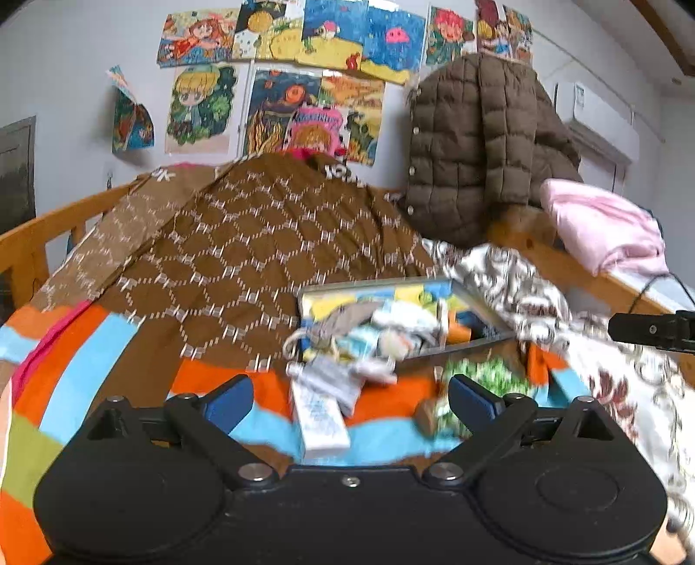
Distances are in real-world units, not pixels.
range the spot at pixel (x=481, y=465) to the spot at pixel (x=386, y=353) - 0.402 m.
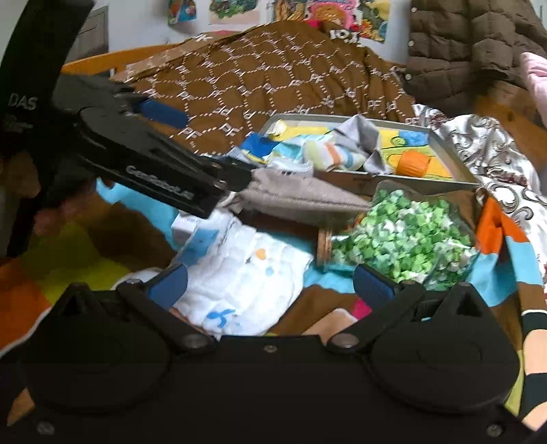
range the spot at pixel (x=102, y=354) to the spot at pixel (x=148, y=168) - 0.108 m.
